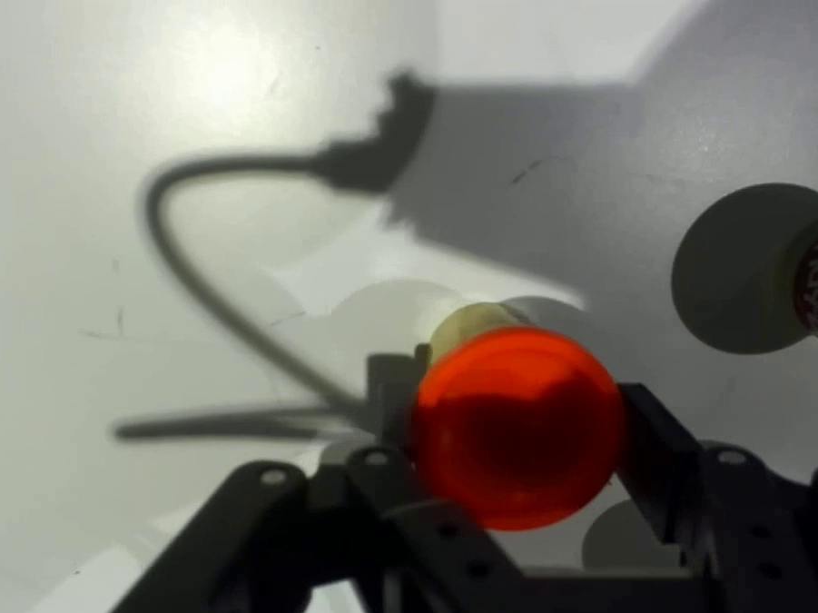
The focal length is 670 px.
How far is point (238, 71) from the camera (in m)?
0.184
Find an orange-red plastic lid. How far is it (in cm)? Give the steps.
Location: (517, 428)
Edge pixels: (431, 368), (604, 484)
Size in pixels = sqrt((604 - 431)^2 + (484 - 368)^2) = 208 px
Actual size: about 4.8 cm
Distance from the camera = focal length * actual size / size in pixels = 670 * 4.8 / 208 = 15.5 cm
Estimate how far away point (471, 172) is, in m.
0.192
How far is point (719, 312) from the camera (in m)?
0.205
